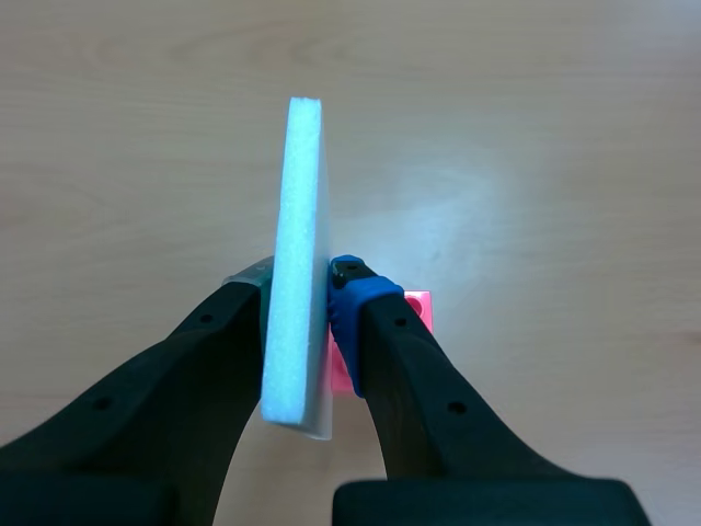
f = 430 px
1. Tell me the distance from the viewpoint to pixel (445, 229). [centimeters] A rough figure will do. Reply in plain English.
From where the picture was taken, pixel (445, 229) is about 22 centimeters away.
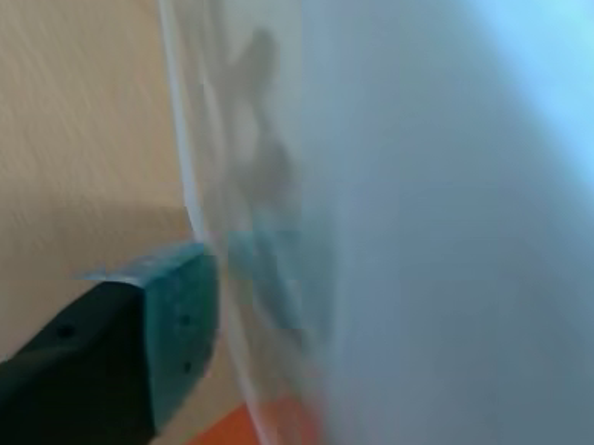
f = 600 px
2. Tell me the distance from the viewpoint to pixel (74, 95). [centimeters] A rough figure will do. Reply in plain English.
From where the picture was taken, pixel (74, 95) is about 21 centimeters away.
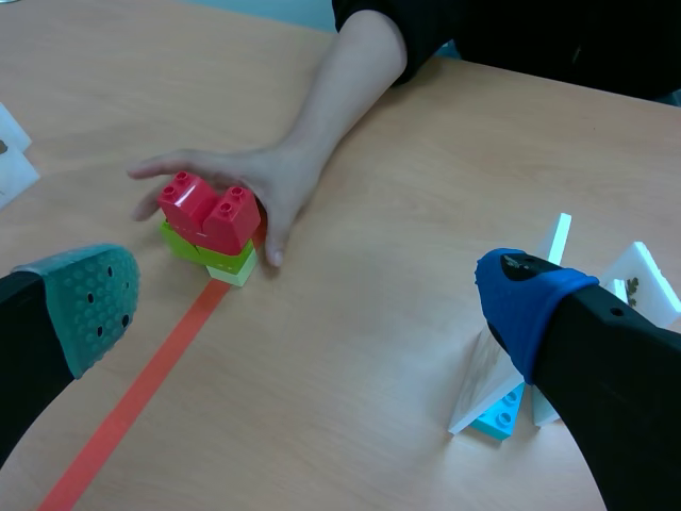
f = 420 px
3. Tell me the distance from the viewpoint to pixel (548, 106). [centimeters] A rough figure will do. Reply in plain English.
From where the picture was taken, pixel (548, 106) is about 52 centimeters away.
